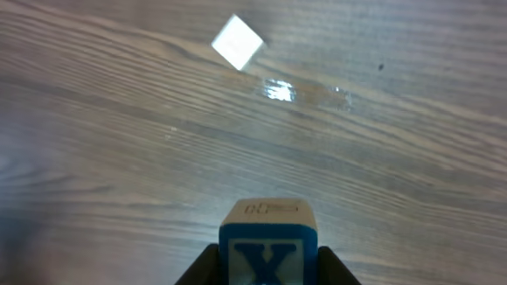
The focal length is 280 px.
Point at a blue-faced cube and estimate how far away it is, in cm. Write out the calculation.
Position in the image: (268, 225)
Opposite edges: (220, 256), (316, 256)
Apparent size = 316 - 220 = 96 px
True size ≈ 2.8 cm
Distance = focal length * true size / apparent size = 280 * 2.8 / 96 = 8.2 cm
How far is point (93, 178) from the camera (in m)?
0.301
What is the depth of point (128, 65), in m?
0.266
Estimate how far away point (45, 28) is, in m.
0.266
